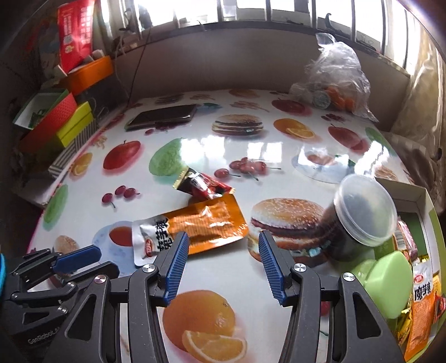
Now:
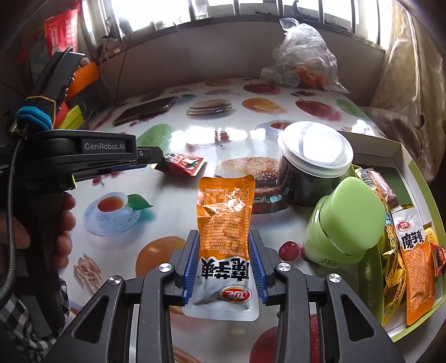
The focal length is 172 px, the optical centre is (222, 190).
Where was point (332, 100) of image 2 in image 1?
[361, 127]
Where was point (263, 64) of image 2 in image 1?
[293, 79]
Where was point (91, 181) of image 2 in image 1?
[100, 199]
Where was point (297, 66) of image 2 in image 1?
[329, 86]
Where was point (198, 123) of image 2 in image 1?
[224, 142]
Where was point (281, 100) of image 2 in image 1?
[313, 124]
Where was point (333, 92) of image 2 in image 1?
[362, 119]
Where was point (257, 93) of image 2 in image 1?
[287, 111]
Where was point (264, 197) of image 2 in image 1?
[304, 250]
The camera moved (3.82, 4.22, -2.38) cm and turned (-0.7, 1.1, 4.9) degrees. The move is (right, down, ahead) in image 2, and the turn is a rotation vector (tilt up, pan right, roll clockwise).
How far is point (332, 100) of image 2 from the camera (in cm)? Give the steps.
Same point in image 1: (361, 127)
Lens distortion: too large to triangulate
Depth by eye ~ 31.2 cm
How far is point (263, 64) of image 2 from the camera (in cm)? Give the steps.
Same point in image 1: (293, 79)
Lens distortion: too large to triangulate
Depth by eye ~ 42.5 cm
